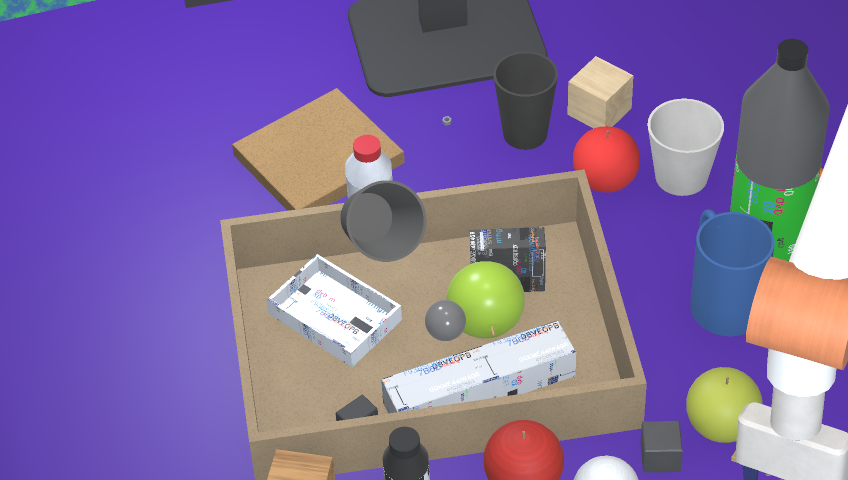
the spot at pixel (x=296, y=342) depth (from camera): 228 cm
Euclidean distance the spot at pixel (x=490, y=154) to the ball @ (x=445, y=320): 33 cm
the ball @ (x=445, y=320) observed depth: 220 cm
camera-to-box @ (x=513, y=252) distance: 227 cm
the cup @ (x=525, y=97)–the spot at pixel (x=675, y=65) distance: 25 cm
